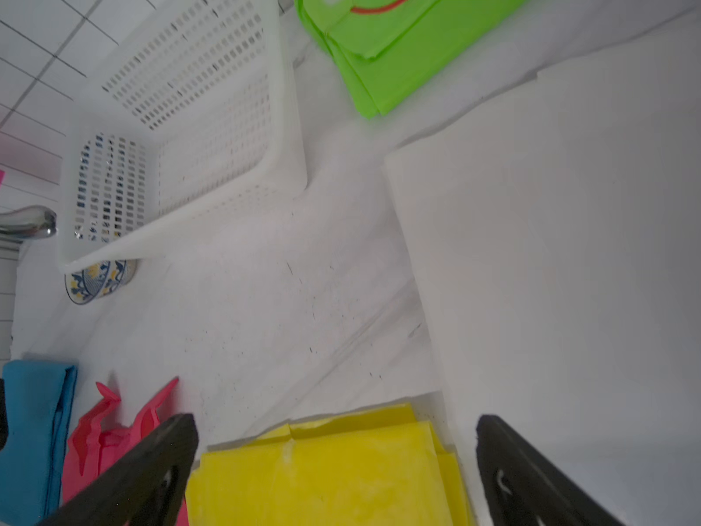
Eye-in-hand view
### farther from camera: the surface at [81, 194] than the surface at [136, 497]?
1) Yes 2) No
1

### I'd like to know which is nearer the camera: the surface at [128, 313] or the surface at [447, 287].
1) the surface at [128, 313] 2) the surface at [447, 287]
2

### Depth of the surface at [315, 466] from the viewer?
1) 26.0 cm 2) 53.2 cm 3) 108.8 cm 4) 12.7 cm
1

